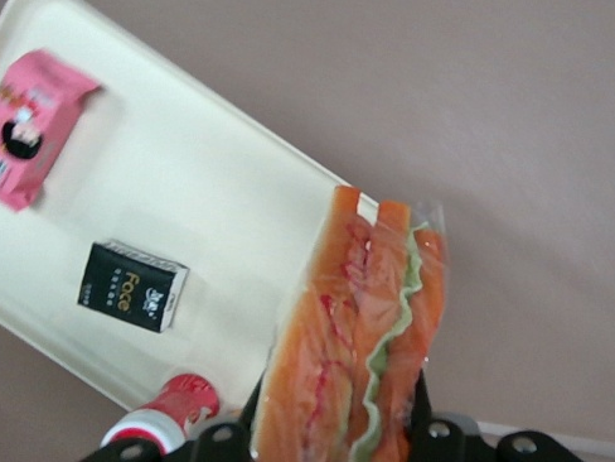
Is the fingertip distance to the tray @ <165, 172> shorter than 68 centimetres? Yes
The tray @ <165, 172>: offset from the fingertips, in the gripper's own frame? Left: 16.4 centimetres / up: 6.1 centimetres / forward: 24.8 centimetres
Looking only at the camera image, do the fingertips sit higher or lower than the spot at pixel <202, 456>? Higher
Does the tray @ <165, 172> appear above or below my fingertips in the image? Above
